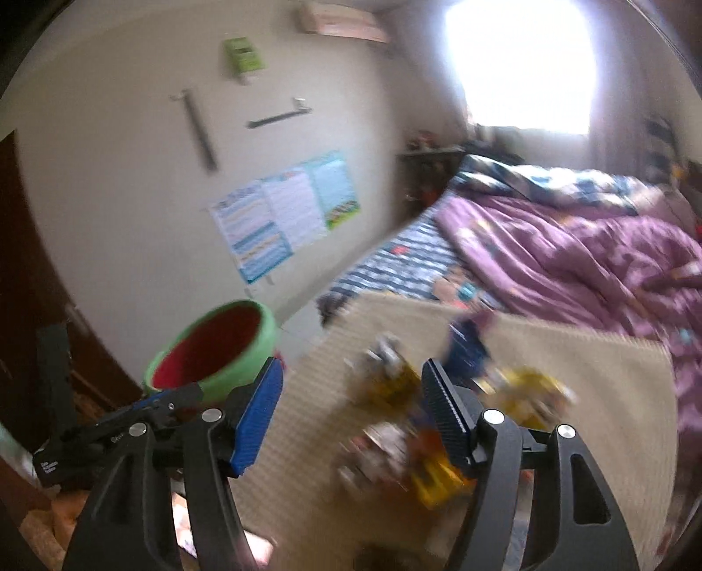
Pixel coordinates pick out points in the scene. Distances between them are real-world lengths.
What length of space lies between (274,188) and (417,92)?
76.72 inches

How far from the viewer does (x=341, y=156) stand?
77.78 inches

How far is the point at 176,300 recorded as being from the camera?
1.31m

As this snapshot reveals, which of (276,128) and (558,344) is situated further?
(276,128)

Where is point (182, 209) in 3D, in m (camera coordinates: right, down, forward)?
(-0.937, -0.478, 1.229)

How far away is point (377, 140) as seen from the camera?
2.23 meters

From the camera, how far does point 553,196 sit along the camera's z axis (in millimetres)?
1050

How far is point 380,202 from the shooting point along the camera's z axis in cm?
242.5

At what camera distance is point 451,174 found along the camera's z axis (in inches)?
96.43

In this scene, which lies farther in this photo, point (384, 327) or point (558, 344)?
point (384, 327)

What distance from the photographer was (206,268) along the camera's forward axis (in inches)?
55.84

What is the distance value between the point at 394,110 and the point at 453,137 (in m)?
0.67

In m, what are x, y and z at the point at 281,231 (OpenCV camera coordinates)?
(-0.474, -0.438, 1.752)

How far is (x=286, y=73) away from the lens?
1.41m

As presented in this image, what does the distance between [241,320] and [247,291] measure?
50.67 inches

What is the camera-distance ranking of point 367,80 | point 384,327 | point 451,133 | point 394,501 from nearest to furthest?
point 394,501, point 384,327, point 367,80, point 451,133

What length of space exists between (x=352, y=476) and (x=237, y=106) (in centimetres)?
185.3

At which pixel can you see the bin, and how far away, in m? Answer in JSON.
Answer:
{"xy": [215, 346], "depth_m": 0.475}

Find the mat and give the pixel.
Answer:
(592, 395)
